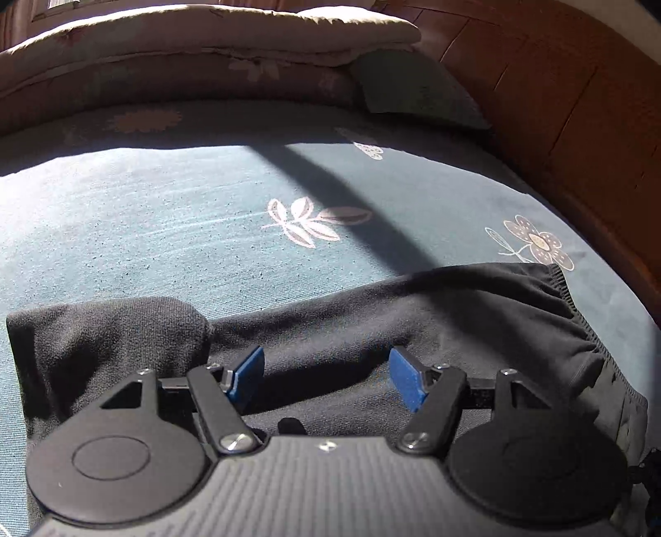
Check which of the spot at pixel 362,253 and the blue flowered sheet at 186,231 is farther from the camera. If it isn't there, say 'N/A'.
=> the spot at pixel 362,253
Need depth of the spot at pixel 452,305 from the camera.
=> about 26.5 cm
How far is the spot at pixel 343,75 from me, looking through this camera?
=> about 66.1 cm
